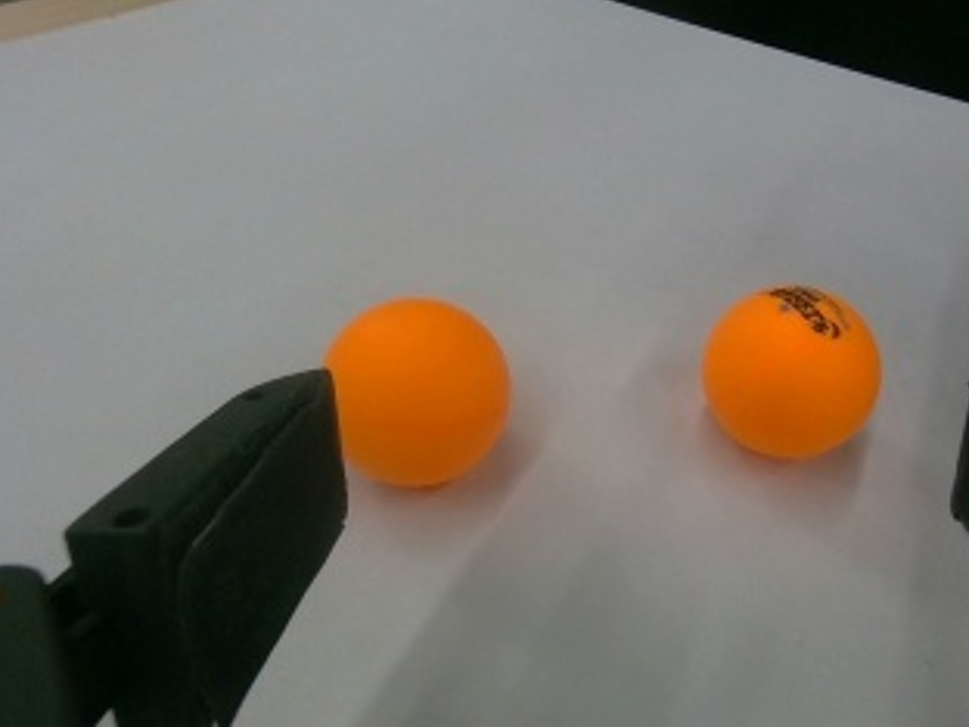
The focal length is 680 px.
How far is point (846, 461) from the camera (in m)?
0.168
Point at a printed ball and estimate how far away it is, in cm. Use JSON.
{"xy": [790, 368], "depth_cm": 14.0}
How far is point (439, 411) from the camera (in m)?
0.130
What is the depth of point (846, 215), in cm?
24.7
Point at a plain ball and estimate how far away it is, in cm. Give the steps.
Pixel: (420, 396)
Edge pixels: (403, 298), (441, 483)
Span in pixels = √((441 − 403)² + (483 − 298)²) = 189 px
True span ≈ 3.9 cm
Depth = focal length × true span / span in pixels = 680 × 3.9 / 189 = 14.0 cm
